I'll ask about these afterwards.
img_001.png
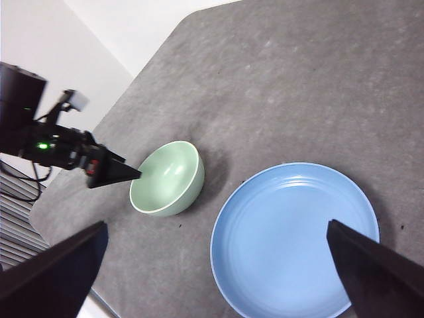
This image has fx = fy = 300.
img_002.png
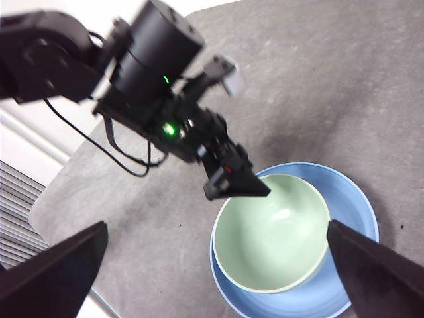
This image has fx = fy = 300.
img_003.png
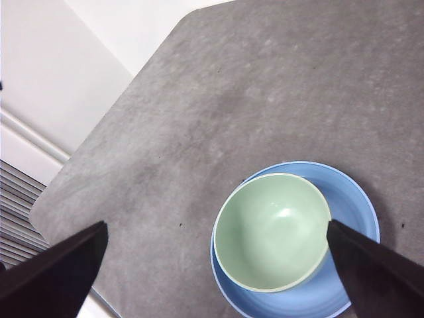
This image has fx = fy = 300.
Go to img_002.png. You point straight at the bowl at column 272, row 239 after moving 0.067 meters right and 0.155 meters down.
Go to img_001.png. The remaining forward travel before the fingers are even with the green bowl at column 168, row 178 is 0.389 meters.
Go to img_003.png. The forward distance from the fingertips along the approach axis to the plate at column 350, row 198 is 0.202 meters.
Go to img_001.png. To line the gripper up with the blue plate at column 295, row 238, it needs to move 0.093 meters right.
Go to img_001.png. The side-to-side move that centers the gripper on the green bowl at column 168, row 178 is 0.089 meters left.
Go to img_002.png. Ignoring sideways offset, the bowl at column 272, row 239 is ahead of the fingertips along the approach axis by 0.203 meters.
